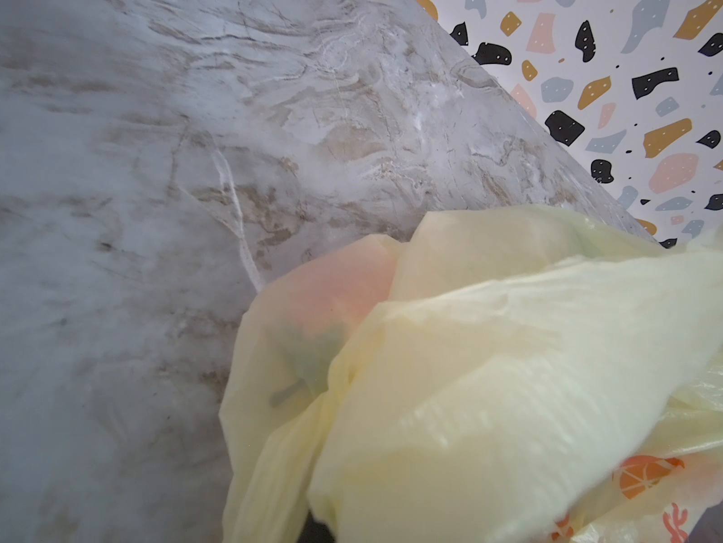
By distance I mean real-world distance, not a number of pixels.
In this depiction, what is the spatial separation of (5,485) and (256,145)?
16.8cm

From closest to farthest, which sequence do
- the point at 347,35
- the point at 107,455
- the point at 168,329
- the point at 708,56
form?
the point at 107,455 → the point at 168,329 → the point at 347,35 → the point at 708,56

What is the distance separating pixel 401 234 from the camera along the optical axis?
215mm

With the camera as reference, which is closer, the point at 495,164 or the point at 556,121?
the point at 495,164

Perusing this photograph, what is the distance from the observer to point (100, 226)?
128 mm

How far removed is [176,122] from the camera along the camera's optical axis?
0.162 m

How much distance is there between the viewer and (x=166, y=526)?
0.346 ft

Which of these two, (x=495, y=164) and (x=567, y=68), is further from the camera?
(x=567, y=68)

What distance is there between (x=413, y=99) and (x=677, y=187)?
0.473 meters

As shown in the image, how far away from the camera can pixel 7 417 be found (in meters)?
0.096

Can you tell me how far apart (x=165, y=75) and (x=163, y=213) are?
82 millimetres

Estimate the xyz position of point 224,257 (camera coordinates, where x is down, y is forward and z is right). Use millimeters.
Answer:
(-6, 149, -68)

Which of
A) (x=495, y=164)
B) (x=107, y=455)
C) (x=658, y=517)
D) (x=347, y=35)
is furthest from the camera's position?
(x=495, y=164)

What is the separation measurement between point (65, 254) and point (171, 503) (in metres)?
0.099

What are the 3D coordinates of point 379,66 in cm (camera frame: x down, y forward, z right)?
(-17.1, 27.6, 1.6)

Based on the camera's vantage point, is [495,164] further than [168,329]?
Yes

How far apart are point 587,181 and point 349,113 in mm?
378

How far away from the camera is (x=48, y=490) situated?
9.5cm

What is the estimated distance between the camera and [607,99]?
0.419 meters

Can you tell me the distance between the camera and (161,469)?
4.34 inches

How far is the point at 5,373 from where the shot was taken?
0.326 feet

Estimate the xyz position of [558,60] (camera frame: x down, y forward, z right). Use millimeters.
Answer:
(-252, 402, 252)

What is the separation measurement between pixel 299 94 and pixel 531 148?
0.298 meters
